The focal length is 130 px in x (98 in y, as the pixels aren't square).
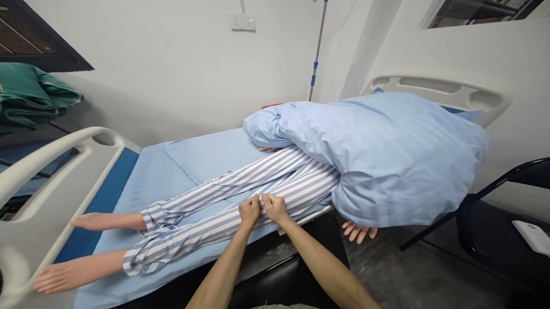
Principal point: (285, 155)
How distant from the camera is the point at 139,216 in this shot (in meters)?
0.452

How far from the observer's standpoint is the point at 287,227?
35.1 centimetres

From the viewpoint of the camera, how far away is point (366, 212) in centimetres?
40.2

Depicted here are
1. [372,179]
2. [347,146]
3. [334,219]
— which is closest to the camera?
[372,179]

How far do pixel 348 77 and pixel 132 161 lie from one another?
70.60 inches

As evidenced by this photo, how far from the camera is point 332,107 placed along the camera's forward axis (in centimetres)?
54.2

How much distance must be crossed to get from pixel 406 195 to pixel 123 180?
3.772 ft

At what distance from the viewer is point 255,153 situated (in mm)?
841

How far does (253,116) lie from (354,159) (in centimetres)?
58.8

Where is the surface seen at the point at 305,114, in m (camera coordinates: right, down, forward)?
(0.079, -0.217, 0.537)

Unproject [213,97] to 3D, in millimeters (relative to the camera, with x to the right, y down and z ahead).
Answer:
(-587, -621, 1098)

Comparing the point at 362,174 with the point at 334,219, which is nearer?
the point at 362,174

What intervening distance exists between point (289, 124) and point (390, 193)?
1.461 feet

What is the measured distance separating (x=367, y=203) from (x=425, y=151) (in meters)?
0.243

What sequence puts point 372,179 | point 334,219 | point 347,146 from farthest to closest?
point 334,219
point 347,146
point 372,179

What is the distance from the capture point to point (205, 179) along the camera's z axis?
0.663 meters

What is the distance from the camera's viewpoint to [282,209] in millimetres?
378

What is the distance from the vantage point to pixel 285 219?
1.193 feet

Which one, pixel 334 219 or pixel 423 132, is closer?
pixel 423 132

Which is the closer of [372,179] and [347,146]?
[372,179]

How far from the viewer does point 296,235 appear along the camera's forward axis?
343mm

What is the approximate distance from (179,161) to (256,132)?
0.497 m

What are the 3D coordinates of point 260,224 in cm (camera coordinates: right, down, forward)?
(-8.6, 31.8, 46.8)
